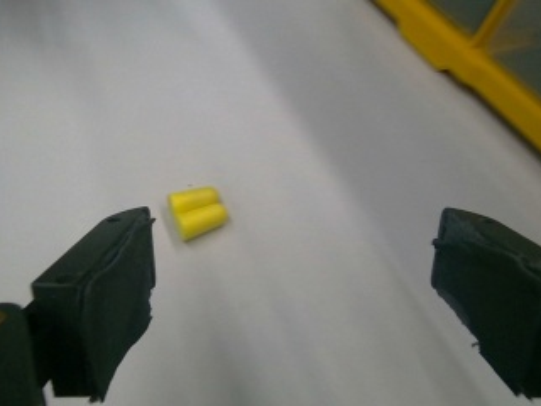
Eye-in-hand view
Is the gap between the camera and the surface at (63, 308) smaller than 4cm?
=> no
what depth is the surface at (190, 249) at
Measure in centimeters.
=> Somewhere near 16.7cm.
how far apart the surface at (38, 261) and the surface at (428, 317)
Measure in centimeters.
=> My estimate is 17.3cm.
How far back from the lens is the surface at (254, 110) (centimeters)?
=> Depth: 22.7cm.
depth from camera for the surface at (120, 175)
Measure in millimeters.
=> Approximately 185mm.
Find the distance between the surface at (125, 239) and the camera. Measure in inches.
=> 3.1in from the camera.
